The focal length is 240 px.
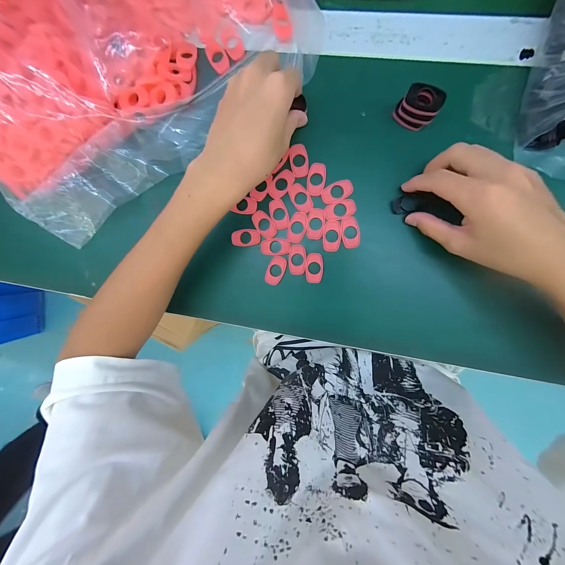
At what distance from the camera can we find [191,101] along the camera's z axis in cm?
25.5

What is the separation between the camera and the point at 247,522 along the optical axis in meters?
0.166

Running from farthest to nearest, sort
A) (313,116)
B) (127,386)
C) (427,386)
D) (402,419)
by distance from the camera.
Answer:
1. (427,386)
2. (402,419)
3. (313,116)
4. (127,386)

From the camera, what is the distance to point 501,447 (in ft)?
0.701

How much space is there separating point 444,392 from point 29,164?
0.519m

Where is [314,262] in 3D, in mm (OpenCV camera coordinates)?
(34, -21, 258)

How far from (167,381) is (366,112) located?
1.152 feet

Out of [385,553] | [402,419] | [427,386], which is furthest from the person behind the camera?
[427,386]

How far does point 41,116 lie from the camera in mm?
226

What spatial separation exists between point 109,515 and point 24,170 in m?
0.321

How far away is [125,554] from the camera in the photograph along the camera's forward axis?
0.150 meters

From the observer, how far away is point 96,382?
0.670 feet

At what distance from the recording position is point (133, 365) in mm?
225

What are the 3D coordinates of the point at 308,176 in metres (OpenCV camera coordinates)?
(0.027, -0.111, 0.248)

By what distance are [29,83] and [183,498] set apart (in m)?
0.383

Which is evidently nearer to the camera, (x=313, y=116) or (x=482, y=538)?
(x=482, y=538)

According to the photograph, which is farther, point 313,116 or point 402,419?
point 402,419

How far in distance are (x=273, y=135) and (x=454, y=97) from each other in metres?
0.183

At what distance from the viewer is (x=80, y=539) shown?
0.142m

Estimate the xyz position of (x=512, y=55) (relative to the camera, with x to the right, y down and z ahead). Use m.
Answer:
(0.212, -0.209, 0.220)

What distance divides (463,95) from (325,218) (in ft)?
0.557

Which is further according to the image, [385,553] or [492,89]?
[492,89]

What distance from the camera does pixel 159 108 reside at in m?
0.250
